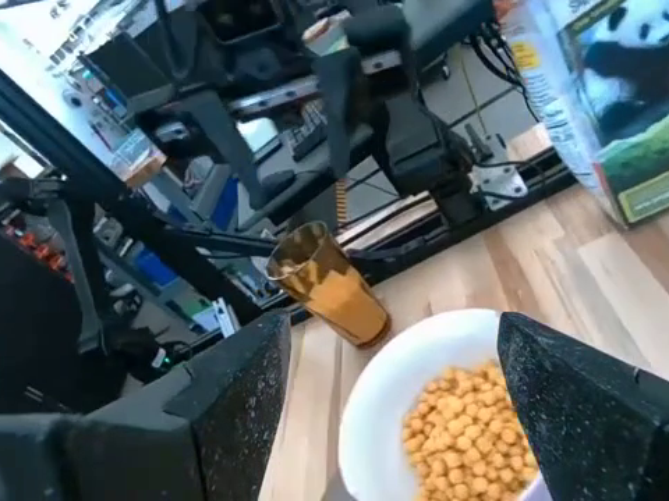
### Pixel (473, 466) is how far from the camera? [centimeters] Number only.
34

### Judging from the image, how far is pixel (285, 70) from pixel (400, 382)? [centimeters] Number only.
29

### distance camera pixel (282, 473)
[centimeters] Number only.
52

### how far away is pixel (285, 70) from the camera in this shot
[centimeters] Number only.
29

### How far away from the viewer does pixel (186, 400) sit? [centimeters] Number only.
6

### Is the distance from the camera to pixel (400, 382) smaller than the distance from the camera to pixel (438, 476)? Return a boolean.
false

